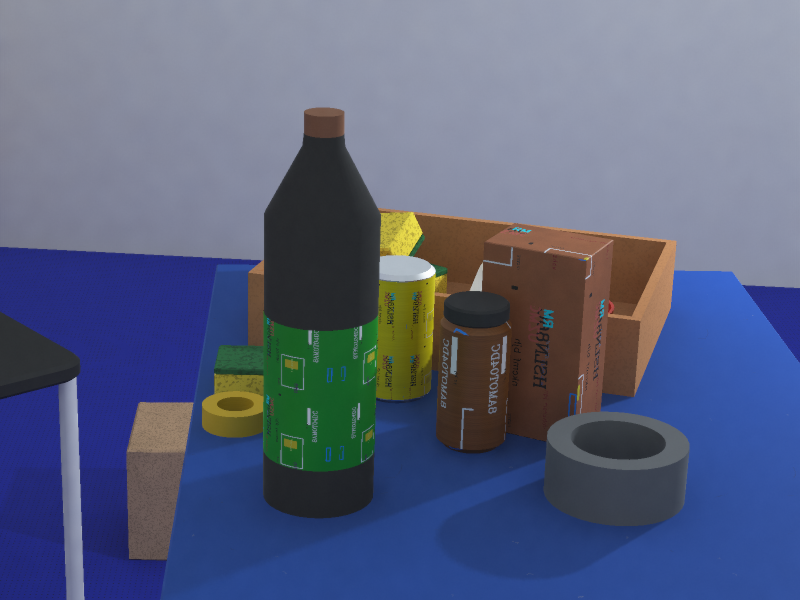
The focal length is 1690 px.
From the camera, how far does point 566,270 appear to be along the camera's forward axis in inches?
55.22

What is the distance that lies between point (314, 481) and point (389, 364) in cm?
23.6

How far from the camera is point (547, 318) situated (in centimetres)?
142.3

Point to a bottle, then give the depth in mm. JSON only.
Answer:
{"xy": [320, 329], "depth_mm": 1257}

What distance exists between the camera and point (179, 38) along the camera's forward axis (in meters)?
4.369

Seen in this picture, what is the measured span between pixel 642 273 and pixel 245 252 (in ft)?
9.341

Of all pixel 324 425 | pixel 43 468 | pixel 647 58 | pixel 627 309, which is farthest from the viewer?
pixel 647 58

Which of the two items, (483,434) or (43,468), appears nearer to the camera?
(483,434)

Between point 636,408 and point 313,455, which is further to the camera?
point 636,408

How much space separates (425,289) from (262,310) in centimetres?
21.0

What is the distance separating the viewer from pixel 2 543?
2.995 m

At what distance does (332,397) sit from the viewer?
4.189 feet

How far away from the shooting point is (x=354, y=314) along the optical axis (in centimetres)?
126.3

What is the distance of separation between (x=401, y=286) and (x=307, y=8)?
2.934m

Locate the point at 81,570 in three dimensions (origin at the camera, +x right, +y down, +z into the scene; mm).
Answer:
(-509, 433, 2704)

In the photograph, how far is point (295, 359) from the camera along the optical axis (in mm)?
1269

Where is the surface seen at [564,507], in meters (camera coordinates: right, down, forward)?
(0.129, 0.163, 1.330)

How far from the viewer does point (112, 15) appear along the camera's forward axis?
436.1 centimetres
